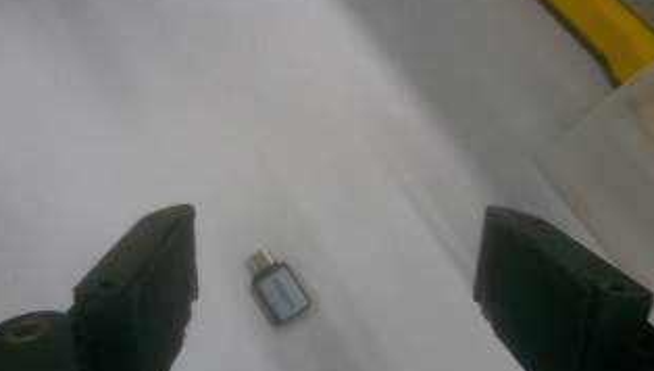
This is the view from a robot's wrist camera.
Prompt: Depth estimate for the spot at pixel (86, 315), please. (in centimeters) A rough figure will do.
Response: Roughly 6 cm

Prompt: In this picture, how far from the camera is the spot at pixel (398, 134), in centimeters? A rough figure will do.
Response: Roughly 20 cm

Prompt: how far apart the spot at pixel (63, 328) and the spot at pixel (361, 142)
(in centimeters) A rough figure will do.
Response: Roughly 15 cm

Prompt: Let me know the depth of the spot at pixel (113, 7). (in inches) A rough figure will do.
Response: Roughly 8 in

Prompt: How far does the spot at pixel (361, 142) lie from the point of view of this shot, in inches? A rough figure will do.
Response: Roughly 8 in

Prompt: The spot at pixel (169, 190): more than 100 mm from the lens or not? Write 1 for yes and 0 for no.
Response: 1

